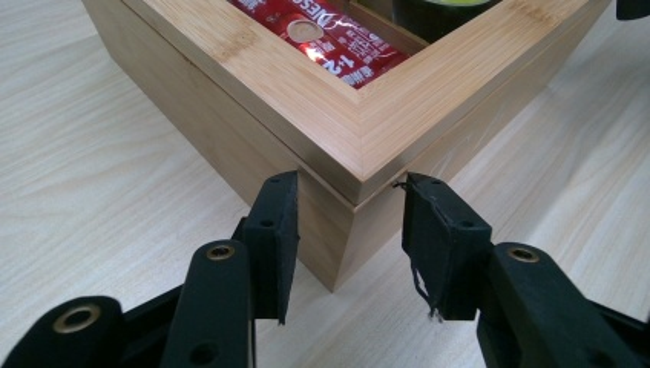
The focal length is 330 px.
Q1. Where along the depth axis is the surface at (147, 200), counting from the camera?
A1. Looks like 0.173 m.

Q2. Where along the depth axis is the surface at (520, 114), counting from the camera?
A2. Looks like 0.228 m.

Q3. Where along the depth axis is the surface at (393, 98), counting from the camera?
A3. Looks like 0.100 m.

